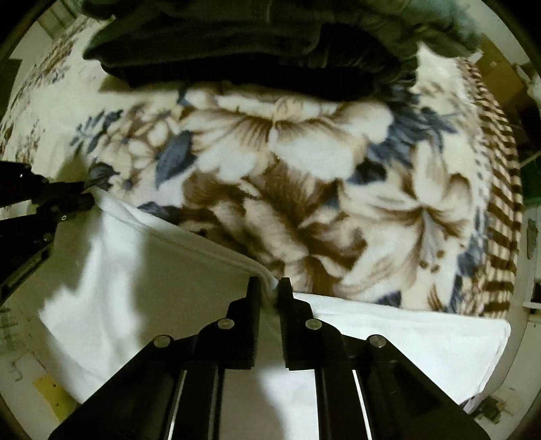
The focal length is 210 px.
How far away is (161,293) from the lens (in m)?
0.115

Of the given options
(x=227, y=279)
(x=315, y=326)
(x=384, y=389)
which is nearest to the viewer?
(x=384, y=389)

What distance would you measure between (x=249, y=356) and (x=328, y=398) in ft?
0.102

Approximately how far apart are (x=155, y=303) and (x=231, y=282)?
0.057 meters

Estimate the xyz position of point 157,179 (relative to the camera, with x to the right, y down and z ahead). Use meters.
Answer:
(-0.078, -0.034, 0.127)

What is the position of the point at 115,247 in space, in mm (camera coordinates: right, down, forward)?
(-114, 14, 122)

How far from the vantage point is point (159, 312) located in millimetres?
113

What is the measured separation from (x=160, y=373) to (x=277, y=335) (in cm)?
6.8

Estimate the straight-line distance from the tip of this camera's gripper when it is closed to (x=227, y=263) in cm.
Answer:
3.4

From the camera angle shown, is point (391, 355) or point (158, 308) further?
point (158, 308)

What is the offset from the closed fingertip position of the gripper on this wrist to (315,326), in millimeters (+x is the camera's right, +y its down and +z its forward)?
(17, 2, -55)

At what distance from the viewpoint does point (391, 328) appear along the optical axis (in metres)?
0.103

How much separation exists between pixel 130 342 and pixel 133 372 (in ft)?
0.306

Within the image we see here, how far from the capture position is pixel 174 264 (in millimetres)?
117

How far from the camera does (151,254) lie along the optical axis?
11.9 centimetres

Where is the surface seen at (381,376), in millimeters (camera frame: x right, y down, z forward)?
(37, 49, 48)

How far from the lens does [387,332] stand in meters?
0.103

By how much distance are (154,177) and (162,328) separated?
4.08 inches

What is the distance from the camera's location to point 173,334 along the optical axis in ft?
0.360

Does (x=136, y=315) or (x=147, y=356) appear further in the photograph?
(x=136, y=315)

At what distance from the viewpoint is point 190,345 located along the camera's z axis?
2.52 inches

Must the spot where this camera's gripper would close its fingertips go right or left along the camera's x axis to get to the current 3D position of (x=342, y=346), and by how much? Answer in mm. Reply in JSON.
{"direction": "right", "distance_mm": 25}

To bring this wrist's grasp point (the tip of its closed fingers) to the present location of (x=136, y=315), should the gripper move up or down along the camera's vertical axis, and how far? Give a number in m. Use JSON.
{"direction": "down", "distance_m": 0.025}

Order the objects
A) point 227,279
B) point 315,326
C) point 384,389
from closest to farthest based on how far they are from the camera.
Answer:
point 384,389, point 315,326, point 227,279

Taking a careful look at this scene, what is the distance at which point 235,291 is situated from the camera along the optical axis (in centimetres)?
11.0

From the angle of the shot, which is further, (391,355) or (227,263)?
(227,263)

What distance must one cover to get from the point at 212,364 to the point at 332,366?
1.55 inches
